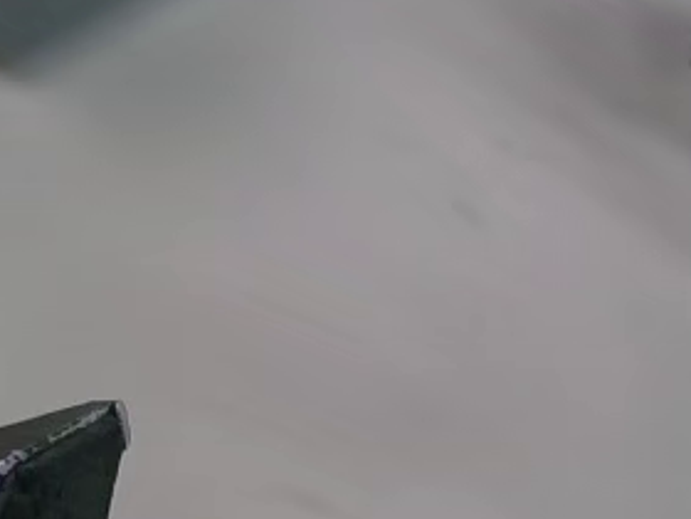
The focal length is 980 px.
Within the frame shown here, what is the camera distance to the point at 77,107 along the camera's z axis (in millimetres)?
180

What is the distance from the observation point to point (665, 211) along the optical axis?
0.704ft

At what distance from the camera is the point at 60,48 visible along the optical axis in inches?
7.41

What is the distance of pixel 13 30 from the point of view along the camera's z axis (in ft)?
0.595

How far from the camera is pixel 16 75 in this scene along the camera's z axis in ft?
0.591

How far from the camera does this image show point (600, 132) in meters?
0.224
